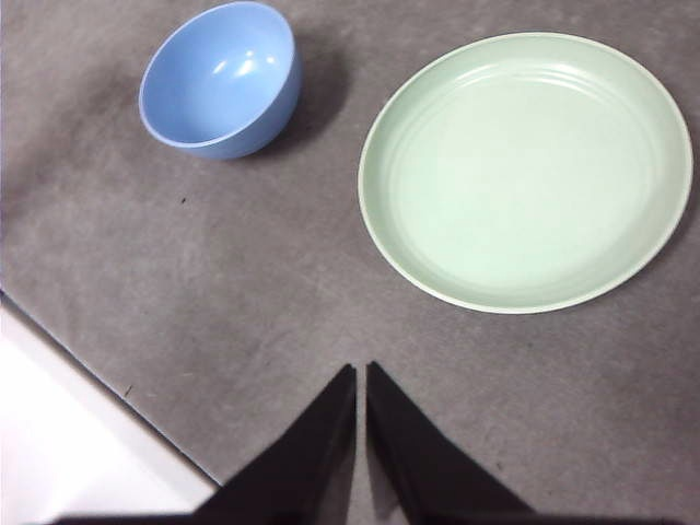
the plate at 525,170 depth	0.334 m.
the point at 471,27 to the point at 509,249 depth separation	0.076 m.
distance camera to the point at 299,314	0.351 m.
